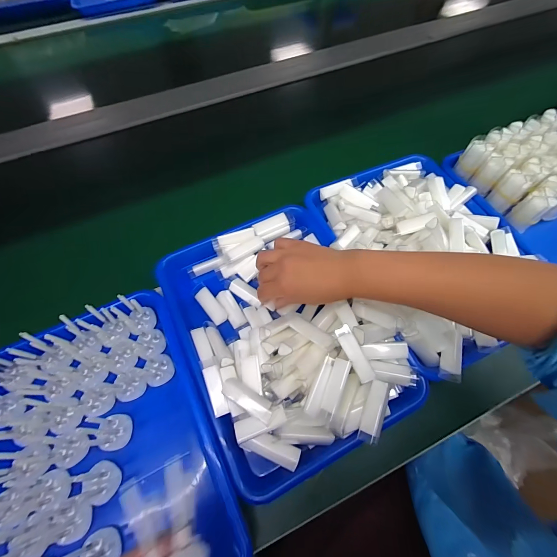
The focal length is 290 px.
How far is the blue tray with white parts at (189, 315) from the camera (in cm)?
36.7
